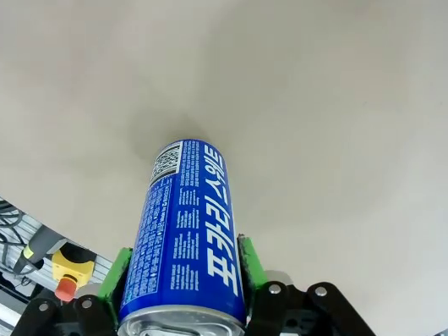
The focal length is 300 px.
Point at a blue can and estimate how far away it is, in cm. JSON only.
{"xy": [183, 221], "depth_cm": 12.6}
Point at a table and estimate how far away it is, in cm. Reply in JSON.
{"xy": [303, 93], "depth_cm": 18.0}
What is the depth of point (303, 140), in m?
0.202
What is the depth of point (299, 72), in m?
0.171
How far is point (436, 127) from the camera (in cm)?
17.5
